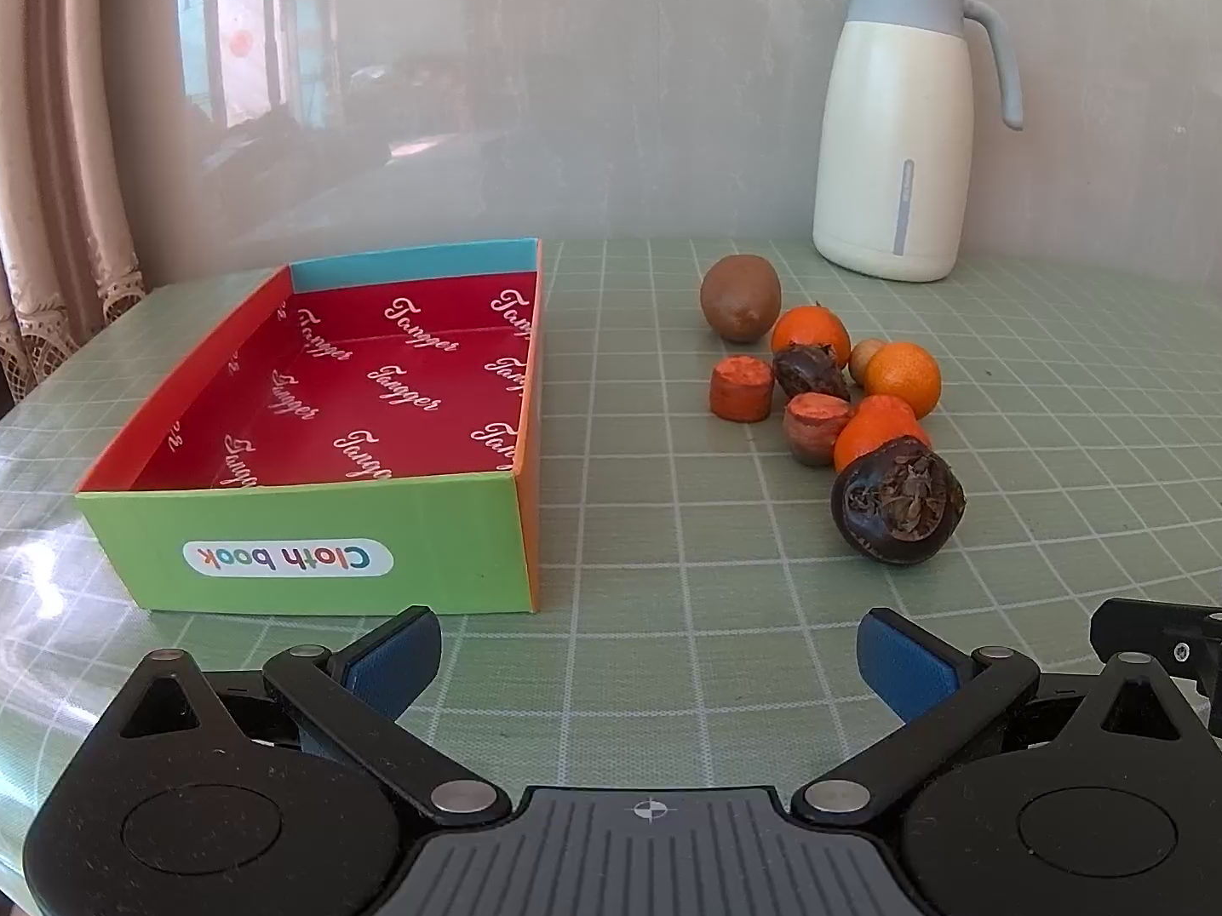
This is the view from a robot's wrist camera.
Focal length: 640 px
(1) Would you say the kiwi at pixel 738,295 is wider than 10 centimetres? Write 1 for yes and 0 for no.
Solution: 0
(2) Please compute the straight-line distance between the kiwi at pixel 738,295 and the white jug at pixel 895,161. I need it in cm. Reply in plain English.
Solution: Roughly 20 centimetres in a straight line.
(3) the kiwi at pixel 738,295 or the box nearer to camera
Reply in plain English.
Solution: The box is nearer the lens.
